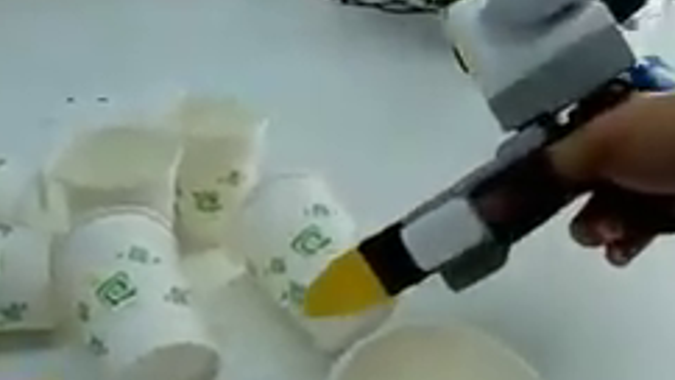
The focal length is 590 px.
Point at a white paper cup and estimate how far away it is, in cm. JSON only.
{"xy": [294, 230], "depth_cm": 29.9}
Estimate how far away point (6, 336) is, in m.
0.259
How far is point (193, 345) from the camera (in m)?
0.230
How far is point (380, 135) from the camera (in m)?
0.560
